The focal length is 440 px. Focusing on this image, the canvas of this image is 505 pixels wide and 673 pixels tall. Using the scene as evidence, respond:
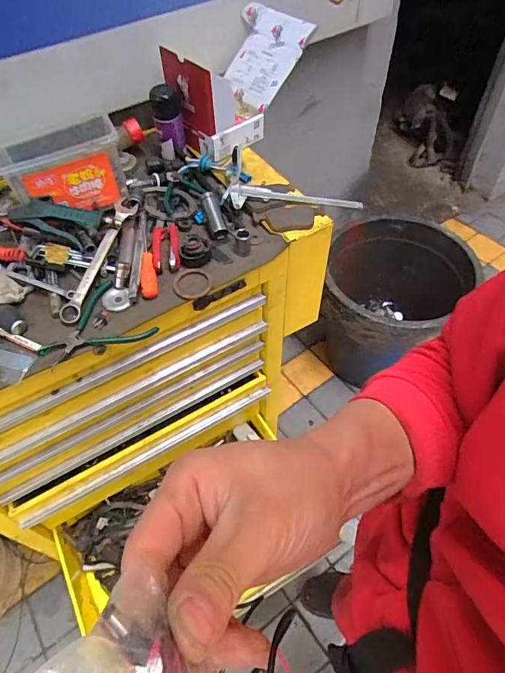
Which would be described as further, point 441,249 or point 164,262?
point 441,249

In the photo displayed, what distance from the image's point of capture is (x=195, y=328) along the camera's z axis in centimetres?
77.9

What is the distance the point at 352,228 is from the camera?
1.515m

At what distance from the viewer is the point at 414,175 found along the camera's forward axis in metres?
2.345

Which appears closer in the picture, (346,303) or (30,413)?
(30,413)

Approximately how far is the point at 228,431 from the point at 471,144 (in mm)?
1735

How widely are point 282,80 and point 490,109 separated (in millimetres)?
1391

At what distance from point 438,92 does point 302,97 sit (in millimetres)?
1533

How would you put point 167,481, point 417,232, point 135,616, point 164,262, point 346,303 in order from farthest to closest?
point 417,232
point 346,303
point 164,262
point 167,481
point 135,616

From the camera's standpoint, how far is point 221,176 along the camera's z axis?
0.844m

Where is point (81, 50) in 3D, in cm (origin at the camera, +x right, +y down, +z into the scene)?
(-34.5, -57.6, 84.0)

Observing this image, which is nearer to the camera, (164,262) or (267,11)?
(164,262)

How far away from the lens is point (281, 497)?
21.1 cm

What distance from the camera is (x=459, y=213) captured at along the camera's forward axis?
219.9cm

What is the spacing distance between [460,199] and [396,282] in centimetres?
82.1

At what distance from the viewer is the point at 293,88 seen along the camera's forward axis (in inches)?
43.41

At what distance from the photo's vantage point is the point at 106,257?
704 mm

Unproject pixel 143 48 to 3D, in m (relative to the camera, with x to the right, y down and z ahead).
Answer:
(-0.225, -0.594, 0.869)

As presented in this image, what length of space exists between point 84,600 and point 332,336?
112.4 cm

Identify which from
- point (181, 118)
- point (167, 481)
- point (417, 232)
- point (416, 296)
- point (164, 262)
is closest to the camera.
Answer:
point (167, 481)

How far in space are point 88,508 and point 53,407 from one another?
56.7cm

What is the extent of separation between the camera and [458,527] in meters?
0.355

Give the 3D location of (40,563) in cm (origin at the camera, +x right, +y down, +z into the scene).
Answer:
(-68.2, 72.4, 139.8)
